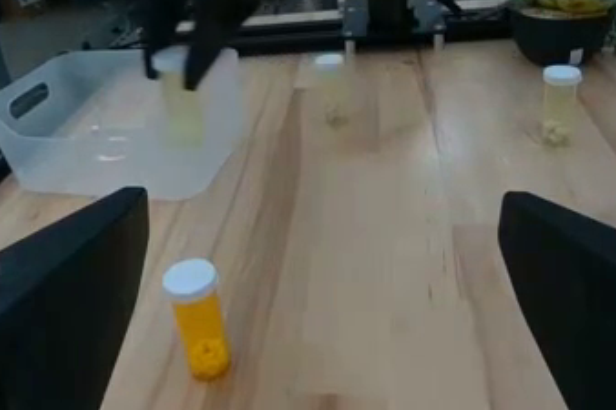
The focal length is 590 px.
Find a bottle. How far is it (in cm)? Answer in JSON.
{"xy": [192, 277], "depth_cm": 28.6}
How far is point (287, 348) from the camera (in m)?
0.320
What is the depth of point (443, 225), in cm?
40.0
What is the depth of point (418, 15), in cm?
73.8
